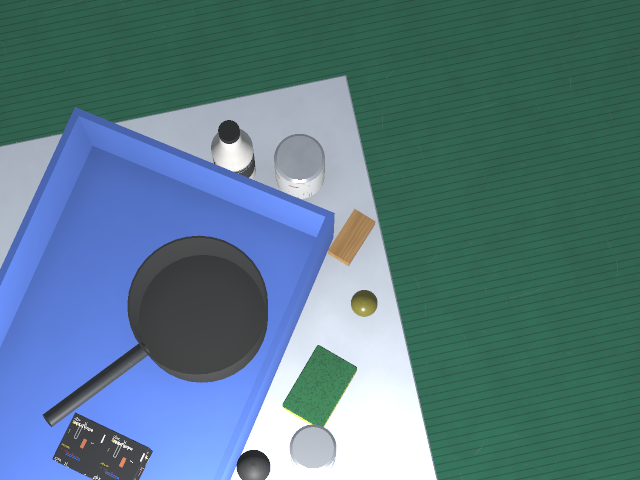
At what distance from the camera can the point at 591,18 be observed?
3626 millimetres

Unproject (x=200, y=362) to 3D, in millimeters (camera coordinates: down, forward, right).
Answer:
(180, 2668, -176)

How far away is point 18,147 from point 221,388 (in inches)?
18.91

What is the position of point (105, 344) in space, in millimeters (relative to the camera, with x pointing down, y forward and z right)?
(154, 2677, -317)

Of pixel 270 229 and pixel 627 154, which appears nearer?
pixel 270 229

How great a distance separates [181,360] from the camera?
2669 mm

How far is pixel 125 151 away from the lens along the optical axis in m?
2.68

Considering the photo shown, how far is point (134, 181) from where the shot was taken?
8.948 ft

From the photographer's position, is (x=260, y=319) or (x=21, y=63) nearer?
(x=260, y=319)

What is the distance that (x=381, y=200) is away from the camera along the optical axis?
139.71 inches

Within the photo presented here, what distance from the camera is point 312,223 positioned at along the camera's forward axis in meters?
2.63

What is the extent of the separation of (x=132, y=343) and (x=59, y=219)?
0.718 feet

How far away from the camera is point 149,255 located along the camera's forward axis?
101.87 inches

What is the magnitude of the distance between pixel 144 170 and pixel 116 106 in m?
0.88

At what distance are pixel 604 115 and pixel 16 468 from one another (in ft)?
4.91

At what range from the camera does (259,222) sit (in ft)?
8.91
